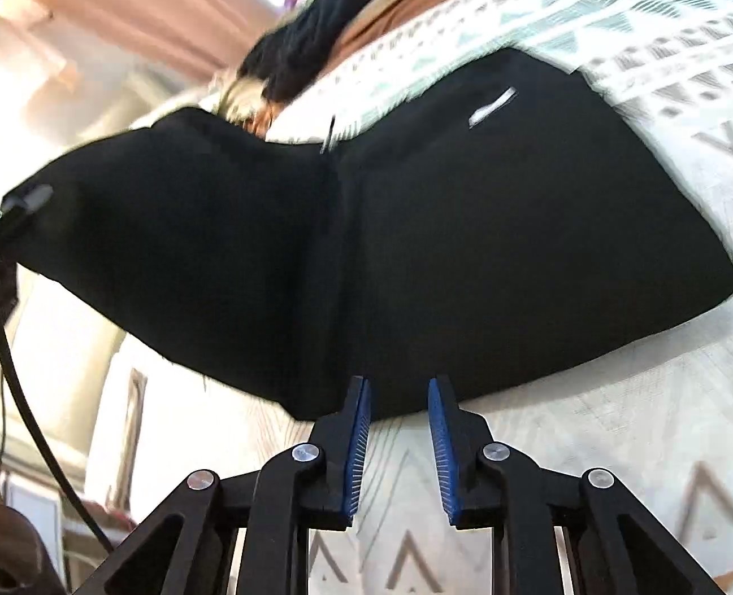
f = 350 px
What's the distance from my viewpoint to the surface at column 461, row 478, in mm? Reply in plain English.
From where the picture was taken, the surface at column 461, row 478 is about 69 mm away.
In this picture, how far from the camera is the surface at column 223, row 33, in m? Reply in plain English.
Measured from the camera, the surface at column 223, row 33 is 1.13 m away.
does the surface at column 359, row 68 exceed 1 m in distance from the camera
no
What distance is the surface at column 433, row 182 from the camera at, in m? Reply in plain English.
The estimated depth of the surface at column 433, row 182 from the camera is 0.24 m.
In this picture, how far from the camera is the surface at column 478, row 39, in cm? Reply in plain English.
The range from the camera to the surface at column 478, row 39 is 38 cm.
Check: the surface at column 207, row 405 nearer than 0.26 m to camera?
no
